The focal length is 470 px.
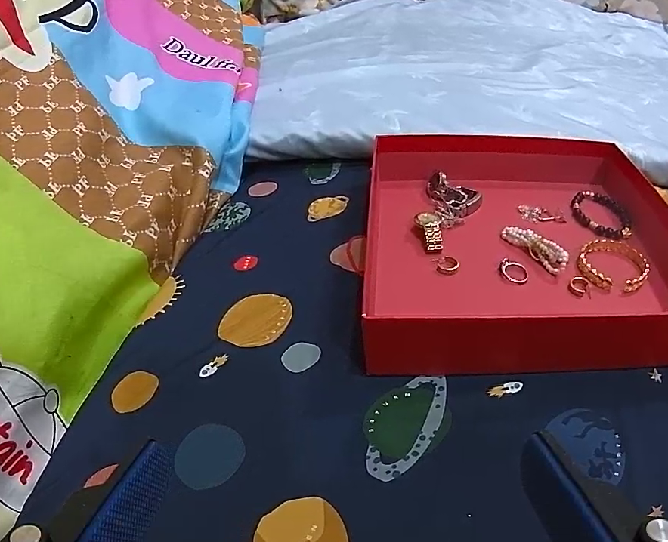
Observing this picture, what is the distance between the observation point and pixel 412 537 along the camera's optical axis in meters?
0.189

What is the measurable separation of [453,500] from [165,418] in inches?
6.72

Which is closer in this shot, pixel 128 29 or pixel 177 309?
pixel 177 309

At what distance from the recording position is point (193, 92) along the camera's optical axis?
480 millimetres

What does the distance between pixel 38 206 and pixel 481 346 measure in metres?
0.315

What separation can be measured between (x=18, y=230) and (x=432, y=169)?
355mm

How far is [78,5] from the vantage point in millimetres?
390

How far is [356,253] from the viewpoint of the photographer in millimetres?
360

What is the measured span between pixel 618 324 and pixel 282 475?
19.8 cm

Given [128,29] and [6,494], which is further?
[128,29]

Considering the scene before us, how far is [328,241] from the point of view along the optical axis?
37.7cm

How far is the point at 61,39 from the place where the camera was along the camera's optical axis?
1.205ft

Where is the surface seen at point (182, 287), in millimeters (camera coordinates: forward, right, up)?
(354, -120, -12)

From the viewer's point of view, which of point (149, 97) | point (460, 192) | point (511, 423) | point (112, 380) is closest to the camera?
point (511, 423)

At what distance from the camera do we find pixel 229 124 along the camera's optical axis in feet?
1.476

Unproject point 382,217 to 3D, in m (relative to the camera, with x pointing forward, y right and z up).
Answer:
(0.392, 0.041, 0.046)

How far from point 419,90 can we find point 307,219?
9.89 inches

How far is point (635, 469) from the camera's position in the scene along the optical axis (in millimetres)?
194

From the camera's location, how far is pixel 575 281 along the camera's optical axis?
307 millimetres

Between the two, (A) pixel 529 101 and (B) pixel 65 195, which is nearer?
(B) pixel 65 195

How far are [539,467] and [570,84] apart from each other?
63.1 centimetres

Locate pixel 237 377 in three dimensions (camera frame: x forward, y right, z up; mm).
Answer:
(276, -59, -65)

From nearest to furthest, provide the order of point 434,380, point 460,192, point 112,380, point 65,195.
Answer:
point 434,380 < point 112,380 < point 65,195 < point 460,192
